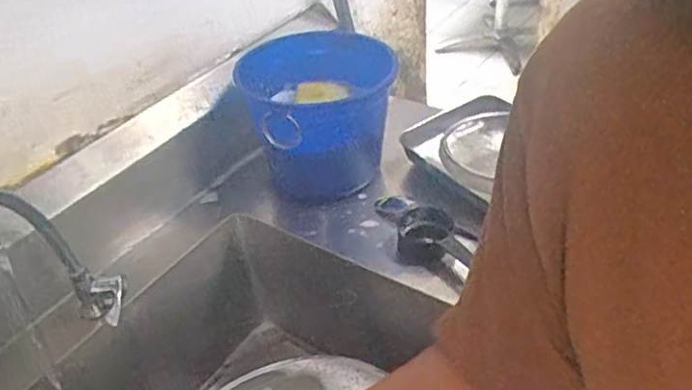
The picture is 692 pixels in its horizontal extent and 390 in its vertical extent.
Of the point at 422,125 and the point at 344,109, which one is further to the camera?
the point at 422,125

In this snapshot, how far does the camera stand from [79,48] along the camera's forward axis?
0.63m

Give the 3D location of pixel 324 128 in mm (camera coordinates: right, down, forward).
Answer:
(-26, -83, 773)

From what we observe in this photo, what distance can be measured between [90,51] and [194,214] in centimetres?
30.3

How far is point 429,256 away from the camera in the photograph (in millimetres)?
745

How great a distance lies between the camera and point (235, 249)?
0.85m

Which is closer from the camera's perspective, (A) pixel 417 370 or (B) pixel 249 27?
(A) pixel 417 370

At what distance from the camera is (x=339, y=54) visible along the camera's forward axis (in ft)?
3.01

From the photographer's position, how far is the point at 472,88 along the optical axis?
2.35 metres

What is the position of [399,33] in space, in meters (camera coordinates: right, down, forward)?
(0.100, -0.301, 1.158)

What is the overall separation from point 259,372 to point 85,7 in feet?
1.56

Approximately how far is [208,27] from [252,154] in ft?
0.69

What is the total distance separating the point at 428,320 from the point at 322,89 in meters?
0.36

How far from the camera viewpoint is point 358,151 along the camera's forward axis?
822mm

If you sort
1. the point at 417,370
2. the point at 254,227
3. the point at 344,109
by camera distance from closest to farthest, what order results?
the point at 417,370, the point at 344,109, the point at 254,227

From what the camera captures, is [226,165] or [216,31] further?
[226,165]

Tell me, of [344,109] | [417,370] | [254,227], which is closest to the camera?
[417,370]

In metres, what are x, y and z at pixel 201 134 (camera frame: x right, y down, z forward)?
(-0.195, -0.082, 0.833)

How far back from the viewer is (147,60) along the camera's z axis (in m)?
0.73

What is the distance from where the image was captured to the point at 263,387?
0.77 m

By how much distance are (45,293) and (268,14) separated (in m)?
0.47

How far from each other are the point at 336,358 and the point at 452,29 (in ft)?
6.77

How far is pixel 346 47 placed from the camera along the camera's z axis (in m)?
0.92
